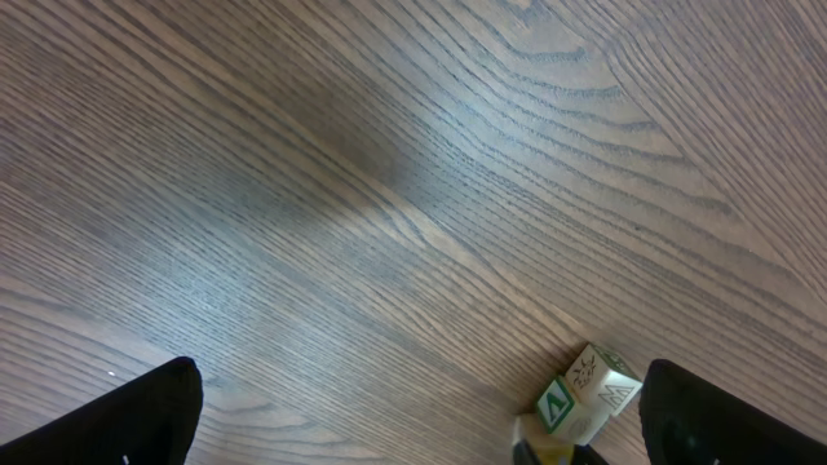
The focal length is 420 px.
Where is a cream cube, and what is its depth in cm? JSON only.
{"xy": [601, 379], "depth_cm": 26.7}
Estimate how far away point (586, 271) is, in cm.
26.9
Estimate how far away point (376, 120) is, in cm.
21.9
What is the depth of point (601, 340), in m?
0.291
